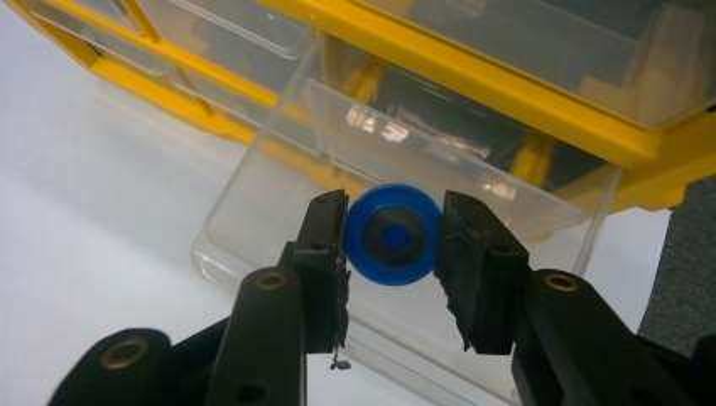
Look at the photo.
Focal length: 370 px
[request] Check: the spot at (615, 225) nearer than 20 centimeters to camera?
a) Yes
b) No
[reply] b
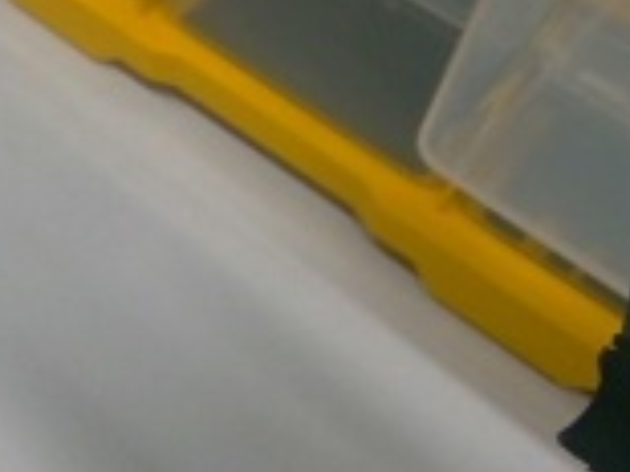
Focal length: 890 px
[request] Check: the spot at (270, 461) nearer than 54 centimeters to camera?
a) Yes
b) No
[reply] a
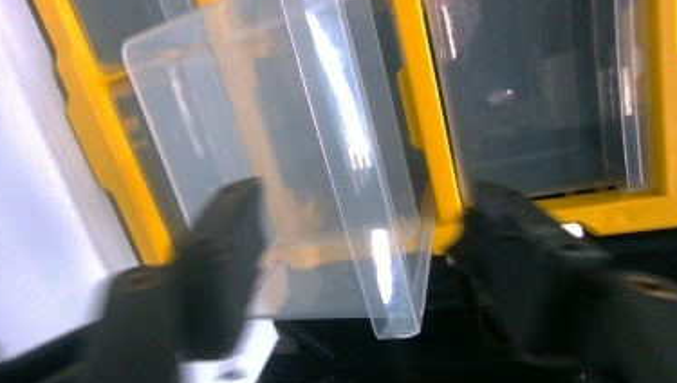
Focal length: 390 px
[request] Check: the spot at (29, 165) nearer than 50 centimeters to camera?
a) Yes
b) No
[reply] a
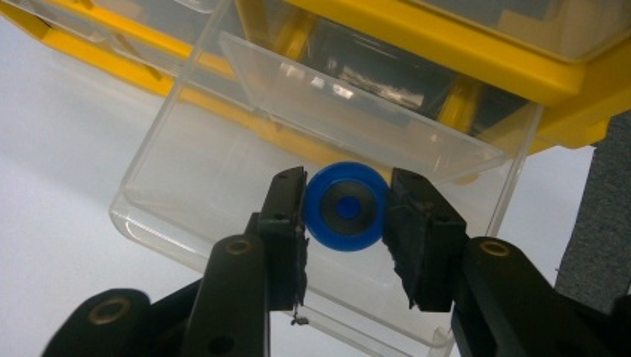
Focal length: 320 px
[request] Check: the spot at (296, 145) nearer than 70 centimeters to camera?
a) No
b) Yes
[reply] b
